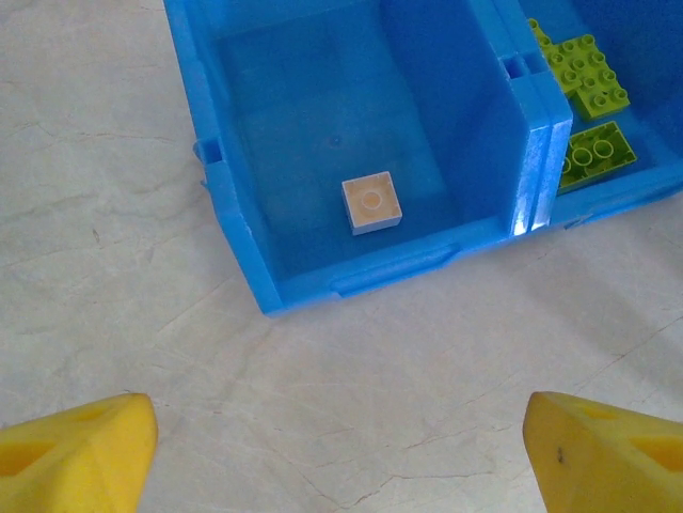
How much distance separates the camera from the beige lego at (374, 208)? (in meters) 0.266 meters.
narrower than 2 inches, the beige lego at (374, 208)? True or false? True.
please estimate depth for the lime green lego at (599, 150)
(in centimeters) 28.7 centimeters.
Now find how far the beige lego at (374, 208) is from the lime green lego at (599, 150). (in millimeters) 165 millimeters.
